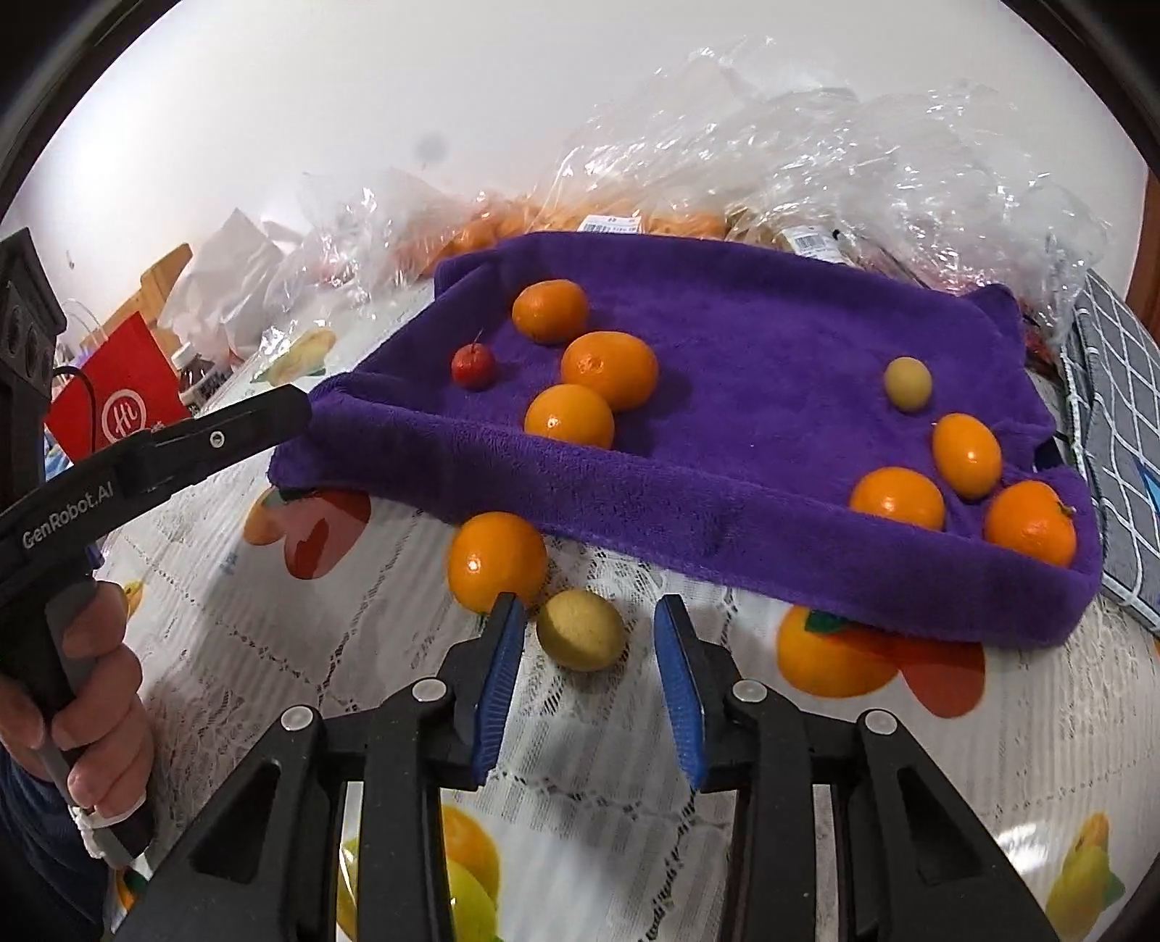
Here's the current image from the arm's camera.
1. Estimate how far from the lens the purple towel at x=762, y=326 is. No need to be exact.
About 23 cm
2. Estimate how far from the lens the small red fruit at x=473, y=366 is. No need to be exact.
About 21 cm
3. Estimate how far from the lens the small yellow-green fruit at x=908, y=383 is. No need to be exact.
About 17 cm
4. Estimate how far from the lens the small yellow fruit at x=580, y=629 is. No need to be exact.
About 11 cm
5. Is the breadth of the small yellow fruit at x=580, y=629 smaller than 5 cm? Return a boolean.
True
